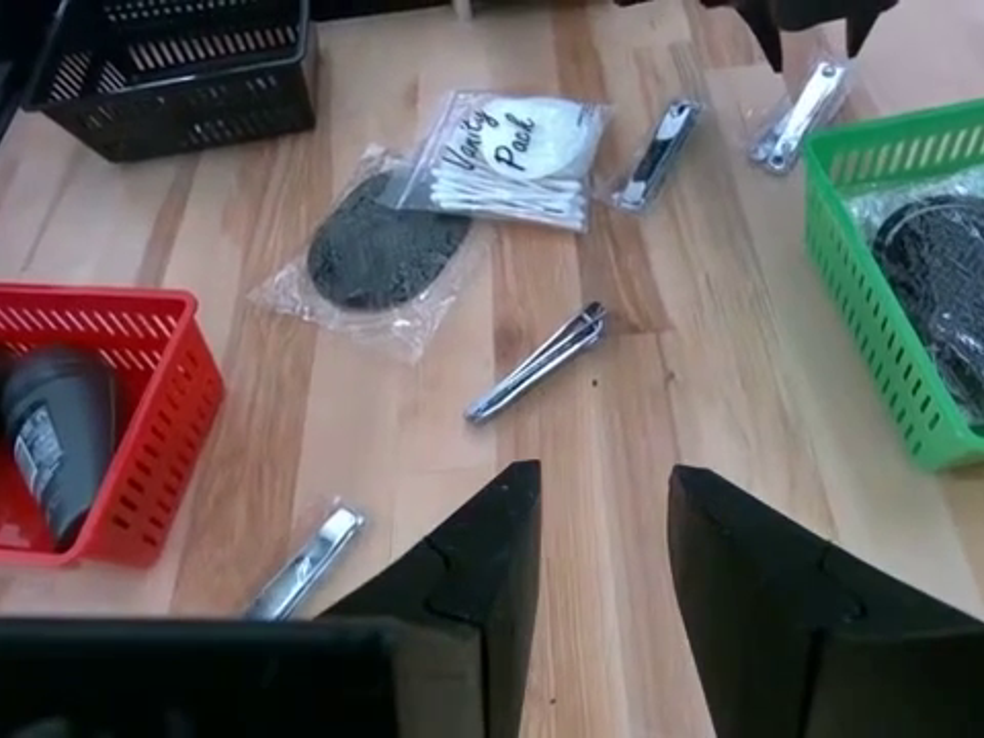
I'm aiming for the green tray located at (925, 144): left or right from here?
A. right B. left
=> A.
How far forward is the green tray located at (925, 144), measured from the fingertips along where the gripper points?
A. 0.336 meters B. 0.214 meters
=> B.
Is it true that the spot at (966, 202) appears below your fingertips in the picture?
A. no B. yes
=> A.
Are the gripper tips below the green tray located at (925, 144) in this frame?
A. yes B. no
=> A.
